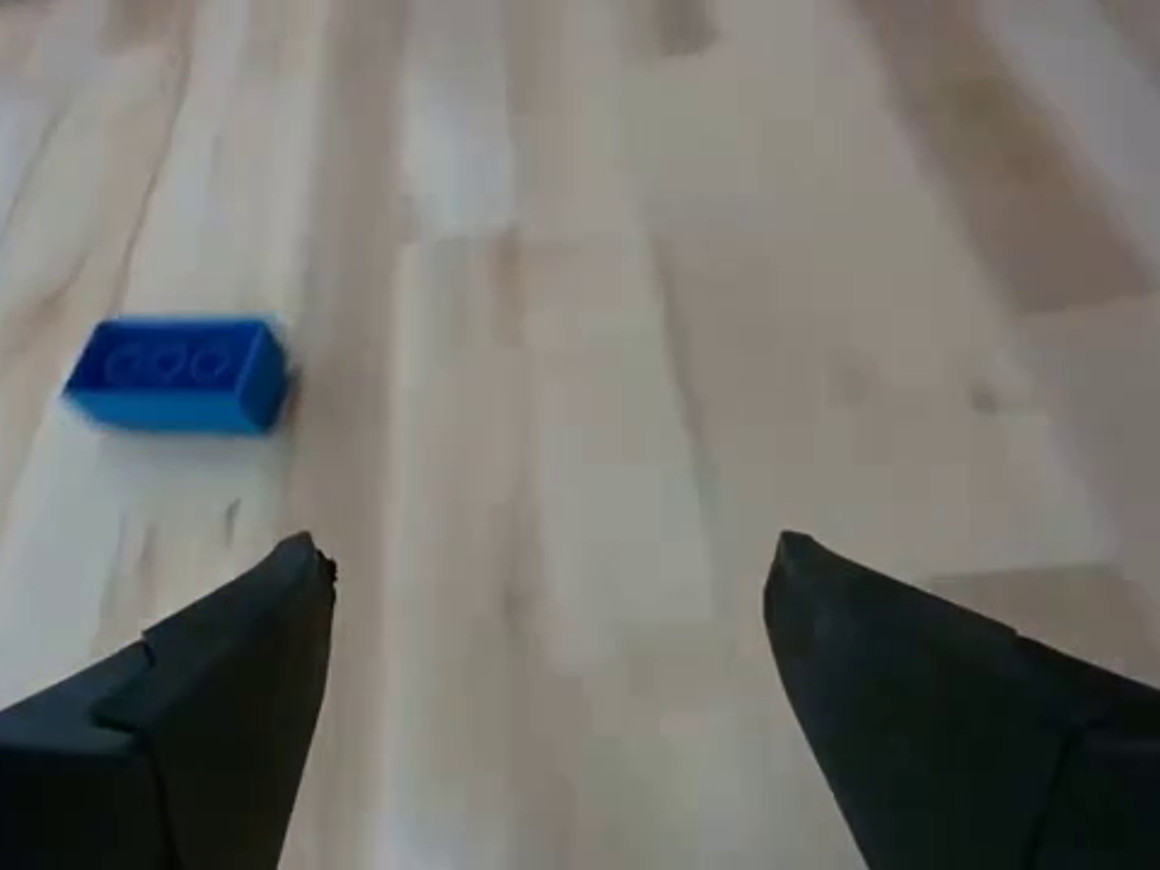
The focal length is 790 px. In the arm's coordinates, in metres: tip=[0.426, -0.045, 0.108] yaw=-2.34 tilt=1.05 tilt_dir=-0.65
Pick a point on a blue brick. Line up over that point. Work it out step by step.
Blue brick: pixel (172, 373)
Spot straight below the gripper: (604, 774)
Gap right in the image: about -0.118 m
Gap up in the image: about 0.118 m
Image right, in the arm's axes = (cos(yaw), sin(yaw)) = (cos(-2.34), sin(-2.34)) = (-0.696, -0.718)
Image up, in the arm's axes = (-sin(yaw), cos(yaw)) = (0.718, -0.696)
Move = gap right * image right + gap up * image up = -0.118 * (-0.696, -0.718) + 0.118 * (0.718, -0.696) = (0.167, 0.003) m
Goal = tip + move = (0.426, -0.045) + (0.167, 0.003) = (0.593, -0.042) m
Distance to move = sqrt(0.167^2 + 0.003^2) = 0.167 m
Already lined up (within 0.02 m)? 0.167 >= 0.02, so no
